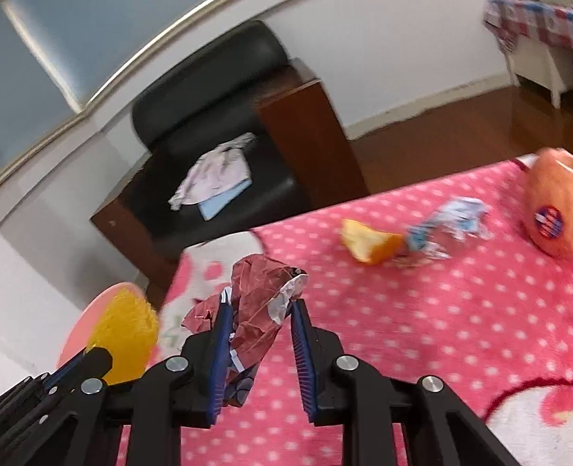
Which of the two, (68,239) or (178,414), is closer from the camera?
(178,414)

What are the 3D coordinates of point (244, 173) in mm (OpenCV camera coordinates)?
(-127, -181, 855)

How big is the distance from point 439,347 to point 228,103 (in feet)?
3.96

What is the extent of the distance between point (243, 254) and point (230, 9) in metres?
1.25

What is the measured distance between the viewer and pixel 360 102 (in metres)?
1.36

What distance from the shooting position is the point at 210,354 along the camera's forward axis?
8.0 cm

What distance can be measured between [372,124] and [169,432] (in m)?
1.60

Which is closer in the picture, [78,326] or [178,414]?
[178,414]

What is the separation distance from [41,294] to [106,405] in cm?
102.2

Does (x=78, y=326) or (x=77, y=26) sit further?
(x=77, y=26)

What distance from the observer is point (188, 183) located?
3.177 ft

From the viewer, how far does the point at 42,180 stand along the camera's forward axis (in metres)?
0.97

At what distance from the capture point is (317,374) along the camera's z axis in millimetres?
73

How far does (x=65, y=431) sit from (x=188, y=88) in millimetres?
1336

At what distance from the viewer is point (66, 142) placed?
3.655 ft

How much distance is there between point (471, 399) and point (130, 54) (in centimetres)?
170.8

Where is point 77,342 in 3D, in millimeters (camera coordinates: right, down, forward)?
(-361, 193, 372)

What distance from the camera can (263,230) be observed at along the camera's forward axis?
0.35m

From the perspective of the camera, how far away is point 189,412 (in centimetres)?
5.9

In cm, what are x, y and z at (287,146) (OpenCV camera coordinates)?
(0.5, -22.7, 72.9)

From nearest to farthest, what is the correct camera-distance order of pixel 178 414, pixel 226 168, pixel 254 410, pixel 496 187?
1. pixel 178 414
2. pixel 254 410
3. pixel 496 187
4. pixel 226 168

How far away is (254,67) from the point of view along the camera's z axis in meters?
1.06

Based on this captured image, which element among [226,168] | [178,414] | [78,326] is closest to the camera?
[178,414]
